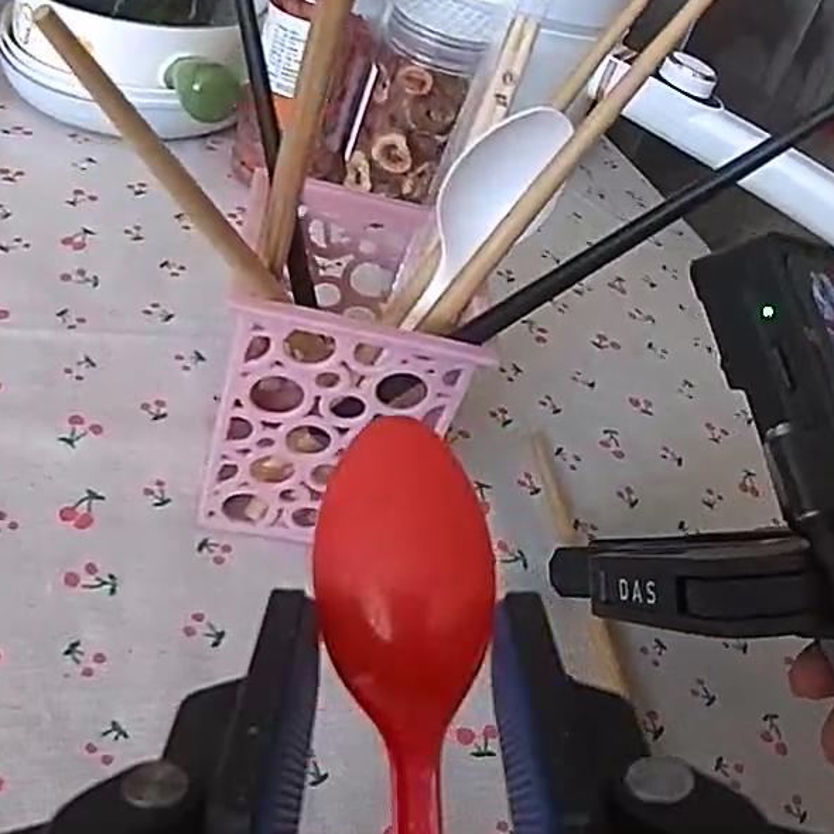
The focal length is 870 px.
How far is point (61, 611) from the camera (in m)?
0.248
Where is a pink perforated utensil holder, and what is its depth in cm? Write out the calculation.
Location: (310, 375)
Opposite edges: (229, 349), (468, 385)
Size in pixels = √((468 - 229)² + (385 - 349)²) = 242 px
Physical size ≈ 6.8 cm
Distance = focal length · physical size / size in pixels = 870 · 6.8 / 242 = 24.4 cm
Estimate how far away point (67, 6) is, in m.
0.411
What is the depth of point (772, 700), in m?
0.301
